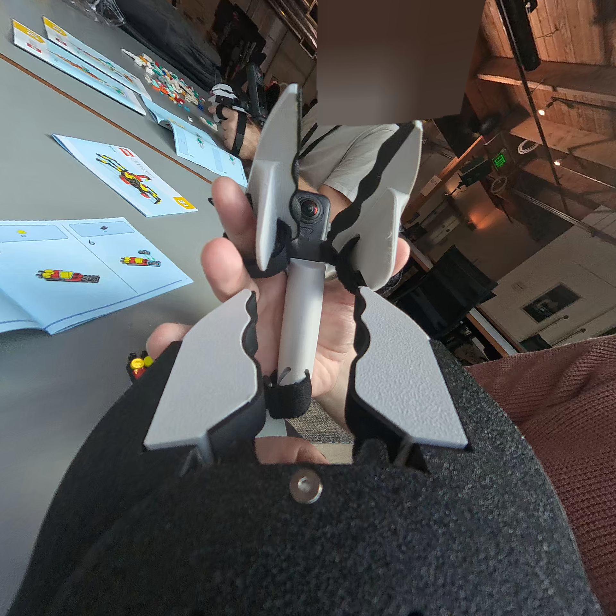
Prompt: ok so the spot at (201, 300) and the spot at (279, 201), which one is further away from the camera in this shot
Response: the spot at (201, 300)

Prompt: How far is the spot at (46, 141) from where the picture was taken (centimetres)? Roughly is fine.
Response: 29 centimetres

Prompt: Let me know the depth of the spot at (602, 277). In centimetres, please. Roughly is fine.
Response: 461 centimetres

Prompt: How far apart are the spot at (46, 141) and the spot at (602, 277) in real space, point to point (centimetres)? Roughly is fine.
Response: 704 centimetres

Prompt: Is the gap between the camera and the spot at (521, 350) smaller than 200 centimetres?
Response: no

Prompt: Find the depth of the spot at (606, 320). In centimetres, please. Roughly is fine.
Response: 433 centimetres

